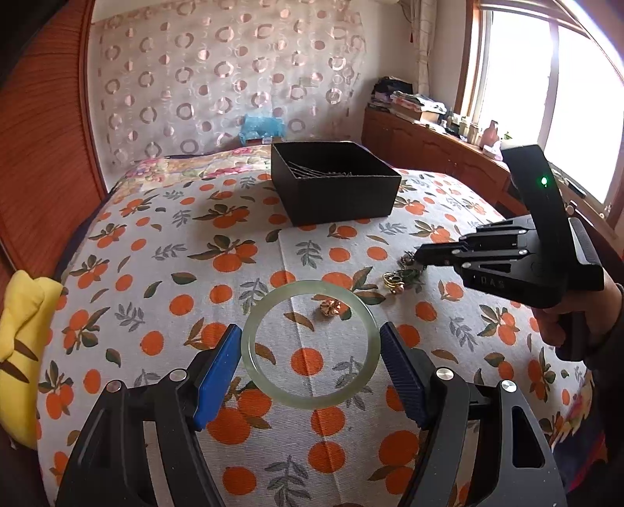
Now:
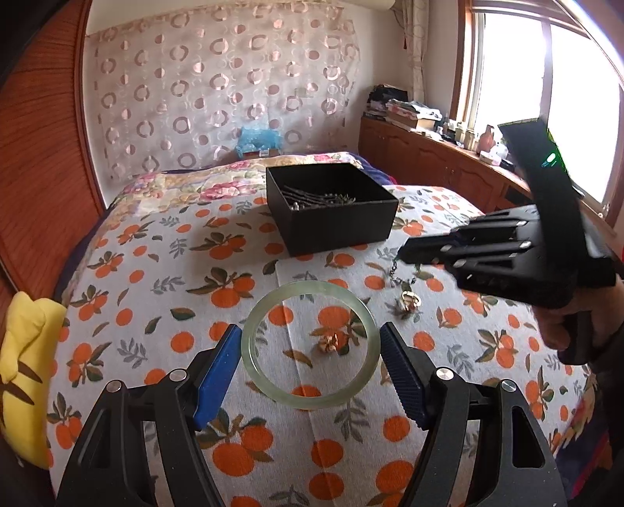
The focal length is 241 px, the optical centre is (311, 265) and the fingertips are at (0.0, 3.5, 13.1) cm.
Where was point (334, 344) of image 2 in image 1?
[336, 308]
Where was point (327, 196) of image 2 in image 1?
[330, 173]
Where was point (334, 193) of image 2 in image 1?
[337, 172]
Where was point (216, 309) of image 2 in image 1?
[218, 274]
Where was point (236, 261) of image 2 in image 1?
[239, 229]
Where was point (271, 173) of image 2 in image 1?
[276, 148]
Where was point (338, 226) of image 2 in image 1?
[341, 199]
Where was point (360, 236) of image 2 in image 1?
[363, 211]
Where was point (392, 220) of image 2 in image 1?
[394, 198]
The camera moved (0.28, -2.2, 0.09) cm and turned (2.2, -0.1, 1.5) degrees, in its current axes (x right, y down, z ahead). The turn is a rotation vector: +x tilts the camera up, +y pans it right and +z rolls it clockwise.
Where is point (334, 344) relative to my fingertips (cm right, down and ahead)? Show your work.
Match in image 1: (336, 308)
Lens distortion: too large to triangulate
Depth ~ 17.8 cm
Right of the camera ~ 1.7 cm
Down from the camera ~ 6.1 cm
From the fingertips = (right, down, depth) - fingertips = (1.7, 6.1, 17.8) - (0.0, 3.5, 13.1) = (1.7, 2.6, 4.7) cm
Is that point where the fingertips would close? no
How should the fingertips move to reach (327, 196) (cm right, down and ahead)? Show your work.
Match in image 1: (330, 173)
Lens distortion: too large to triangulate
Depth ~ 35.1 cm
Right of the camera ~ 2.3 cm
Down from the camera ~ -10.4 cm
From the fingertips = (right, down, depth) - fingertips = (2.3, -10.4, 35.1) - (0.0, 3.5, 13.1) = (2.3, -13.9, 22.0) cm
Is that point where the fingertips would close? no
